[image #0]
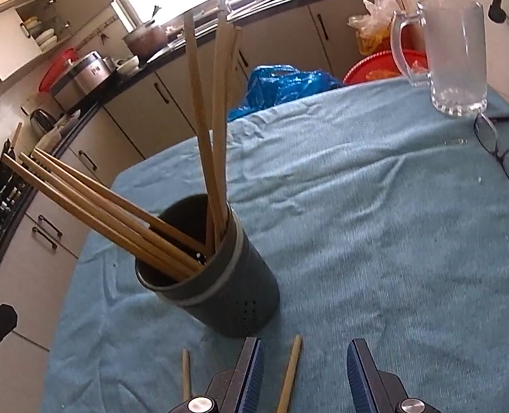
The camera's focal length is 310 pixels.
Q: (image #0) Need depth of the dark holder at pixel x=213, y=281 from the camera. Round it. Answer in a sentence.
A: I'd say 0.19 m.
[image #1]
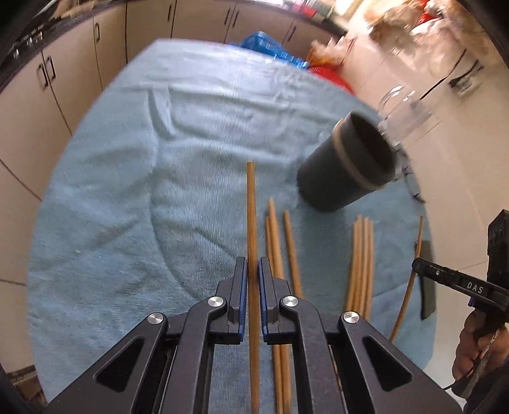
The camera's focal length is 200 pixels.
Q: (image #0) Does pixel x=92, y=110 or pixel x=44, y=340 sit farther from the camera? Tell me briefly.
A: Pixel x=92, y=110, by depth.
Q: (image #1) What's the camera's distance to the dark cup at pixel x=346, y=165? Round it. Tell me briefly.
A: Around 0.16 m.
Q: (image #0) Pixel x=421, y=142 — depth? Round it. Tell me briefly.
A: Around 0.31 m.
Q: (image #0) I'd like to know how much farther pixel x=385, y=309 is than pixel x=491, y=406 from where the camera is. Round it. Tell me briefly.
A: Around 0.09 m deeper.
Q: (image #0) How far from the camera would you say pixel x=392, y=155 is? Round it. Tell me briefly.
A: Roughly 0.31 m from the viewpoint.
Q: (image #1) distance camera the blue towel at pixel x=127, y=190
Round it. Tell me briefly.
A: Maybe 0.16 m.
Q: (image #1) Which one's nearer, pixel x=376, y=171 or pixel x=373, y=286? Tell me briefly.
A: Pixel x=376, y=171, I think.
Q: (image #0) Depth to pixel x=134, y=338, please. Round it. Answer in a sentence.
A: The camera is 0.30 m from pixel x=134, y=338.
